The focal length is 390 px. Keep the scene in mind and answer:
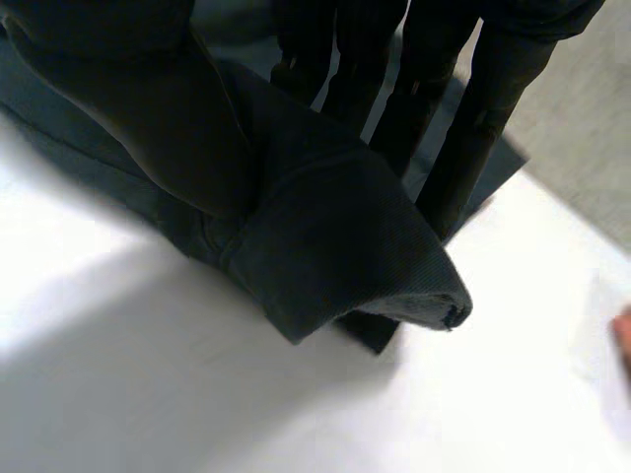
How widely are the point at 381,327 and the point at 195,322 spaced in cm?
8.6

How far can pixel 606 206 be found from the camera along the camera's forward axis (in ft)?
1.727

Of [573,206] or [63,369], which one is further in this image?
[573,206]

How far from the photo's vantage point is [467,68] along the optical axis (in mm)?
556

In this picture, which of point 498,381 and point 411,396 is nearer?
point 411,396

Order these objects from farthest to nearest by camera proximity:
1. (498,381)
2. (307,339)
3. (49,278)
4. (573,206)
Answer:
1. (573,206)
2. (498,381)
3. (307,339)
4. (49,278)

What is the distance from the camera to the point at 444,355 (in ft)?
0.629

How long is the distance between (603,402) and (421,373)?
0.145 metres

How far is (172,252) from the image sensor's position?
0.502 ft

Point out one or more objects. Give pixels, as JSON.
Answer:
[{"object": "navy cloth", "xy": [335, 247]}]

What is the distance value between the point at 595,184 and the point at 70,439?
631 mm

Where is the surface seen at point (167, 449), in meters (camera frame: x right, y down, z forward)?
(-0.040, 0.060, 0.107)

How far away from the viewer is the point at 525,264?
316 millimetres

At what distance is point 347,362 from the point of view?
0.523 feet

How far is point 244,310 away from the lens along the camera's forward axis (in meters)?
0.152

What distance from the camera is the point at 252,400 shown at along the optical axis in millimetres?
129

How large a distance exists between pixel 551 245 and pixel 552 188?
21.6 cm

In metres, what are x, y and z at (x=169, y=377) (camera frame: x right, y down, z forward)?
(-0.045, 0.045, 0.120)
